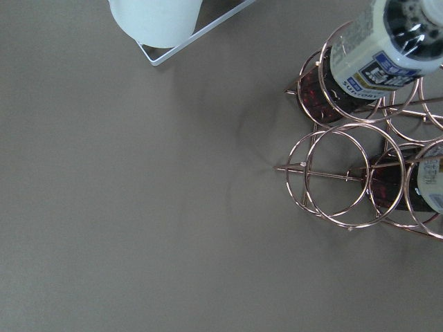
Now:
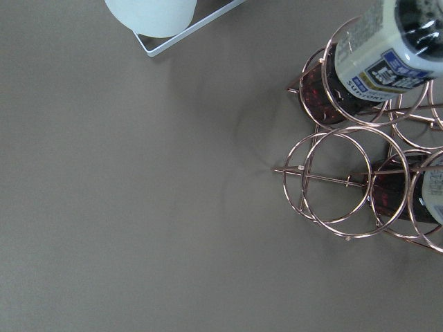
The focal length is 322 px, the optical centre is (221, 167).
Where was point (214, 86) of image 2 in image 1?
[216, 91]
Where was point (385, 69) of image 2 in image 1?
[377, 69]
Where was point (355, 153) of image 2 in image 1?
[353, 149]
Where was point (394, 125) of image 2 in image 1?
[388, 121]
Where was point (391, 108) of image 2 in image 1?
[385, 105]
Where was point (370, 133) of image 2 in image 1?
[366, 129]
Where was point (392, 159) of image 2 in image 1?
[388, 153]
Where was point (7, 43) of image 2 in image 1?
[16, 58]
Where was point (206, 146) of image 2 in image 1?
[211, 148]
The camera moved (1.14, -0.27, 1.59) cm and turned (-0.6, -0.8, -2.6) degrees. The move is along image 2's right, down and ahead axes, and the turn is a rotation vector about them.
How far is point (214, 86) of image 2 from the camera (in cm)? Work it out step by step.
In image 1: (216, 91)
Lens distortion: small
With the camera's turn undone = (216, 91) rotated by (0.6, 0.8, 2.6) degrees = (224, 87)
Shift in x = 224 − 214 = 10 px
Pixels from centre = 224 − 221 = 3 px
Depth = (focal length × move right − pixels from centre × move ahead) / shift = (322 × 1.14 − 3 × 1.59) / 10 = (367.08 − 4.77) / 10 = 362.31 / 10 = 36.2 cm
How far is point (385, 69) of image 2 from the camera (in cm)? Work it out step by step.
In image 1: (377, 69)
Lens distortion: small
With the camera's turn undone = (377, 69) rotated by (0.6, 0.8, 2.6) degrees = (388, 72)
Shift in x = 388 − 385 = 3 px, too small to triangulate
Depth ≈ 22.4 cm
